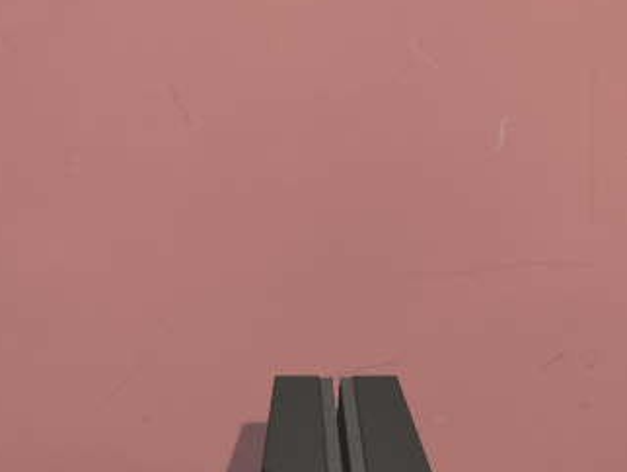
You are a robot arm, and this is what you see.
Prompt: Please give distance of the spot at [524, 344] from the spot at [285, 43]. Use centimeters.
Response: 6.1

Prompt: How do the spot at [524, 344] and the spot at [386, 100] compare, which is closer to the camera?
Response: spot at [386, 100]

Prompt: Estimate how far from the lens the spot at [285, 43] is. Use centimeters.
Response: 9.8

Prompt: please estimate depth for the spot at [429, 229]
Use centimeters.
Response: 11.4

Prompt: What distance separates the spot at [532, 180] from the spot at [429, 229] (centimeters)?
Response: 1.5

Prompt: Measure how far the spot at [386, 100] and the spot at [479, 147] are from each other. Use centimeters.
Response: 1.4

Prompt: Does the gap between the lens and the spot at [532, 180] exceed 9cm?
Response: Yes.

